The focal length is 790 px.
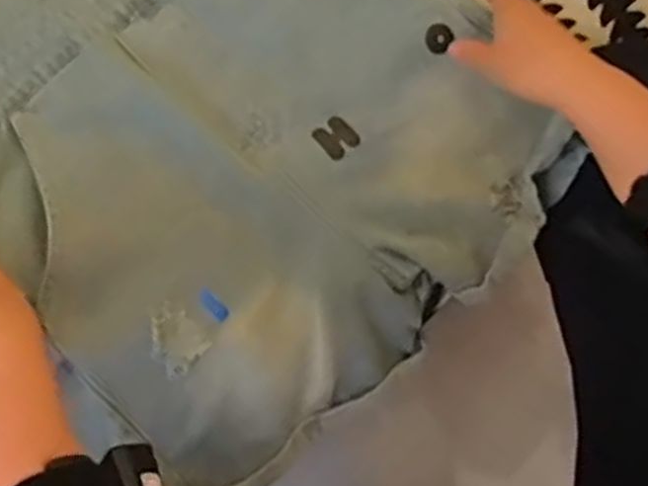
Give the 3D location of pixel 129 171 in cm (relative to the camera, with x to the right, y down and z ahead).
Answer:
(-14.0, -5.2, 56.0)

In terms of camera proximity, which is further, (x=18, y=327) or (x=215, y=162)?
(x=215, y=162)

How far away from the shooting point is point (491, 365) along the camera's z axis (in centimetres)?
99.4

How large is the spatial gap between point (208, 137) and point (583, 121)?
268mm

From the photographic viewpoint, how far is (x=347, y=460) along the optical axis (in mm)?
1302

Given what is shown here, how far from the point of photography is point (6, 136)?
58.0cm

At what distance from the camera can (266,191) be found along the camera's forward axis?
586 mm

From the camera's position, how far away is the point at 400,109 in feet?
1.995

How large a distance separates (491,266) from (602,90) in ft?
0.561

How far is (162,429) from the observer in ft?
1.932

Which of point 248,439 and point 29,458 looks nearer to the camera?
point 29,458

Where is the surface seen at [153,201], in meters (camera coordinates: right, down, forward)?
(-0.124, -0.031, 0.567)

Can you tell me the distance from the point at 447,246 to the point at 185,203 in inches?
7.77

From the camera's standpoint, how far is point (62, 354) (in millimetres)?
549

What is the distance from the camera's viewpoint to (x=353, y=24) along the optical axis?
603mm

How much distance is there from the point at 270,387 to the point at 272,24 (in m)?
0.277

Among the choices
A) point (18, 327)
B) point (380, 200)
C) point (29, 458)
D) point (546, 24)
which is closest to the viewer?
point (29, 458)

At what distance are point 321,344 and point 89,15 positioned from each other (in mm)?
308

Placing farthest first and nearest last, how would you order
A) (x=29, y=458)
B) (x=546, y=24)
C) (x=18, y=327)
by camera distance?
(x=546, y=24) > (x=18, y=327) > (x=29, y=458)

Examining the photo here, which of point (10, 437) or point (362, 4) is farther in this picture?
point (362, 4)

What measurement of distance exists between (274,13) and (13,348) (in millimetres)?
314

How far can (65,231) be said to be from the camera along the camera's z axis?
55.0cm

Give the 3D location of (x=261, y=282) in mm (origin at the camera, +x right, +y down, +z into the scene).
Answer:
(-47, 27, 586)
